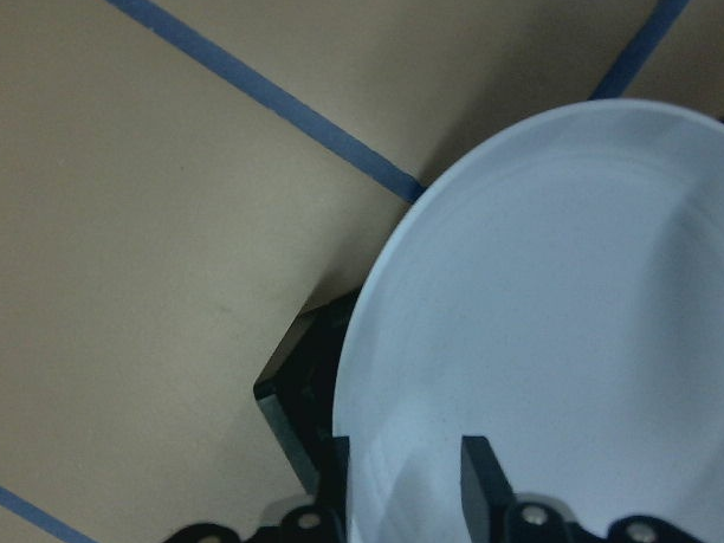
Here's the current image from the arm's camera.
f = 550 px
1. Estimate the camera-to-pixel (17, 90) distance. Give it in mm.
About 227 millimeters
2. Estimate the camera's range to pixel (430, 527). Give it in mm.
About 183 millimeters
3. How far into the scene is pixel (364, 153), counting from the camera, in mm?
About 225 millimeters
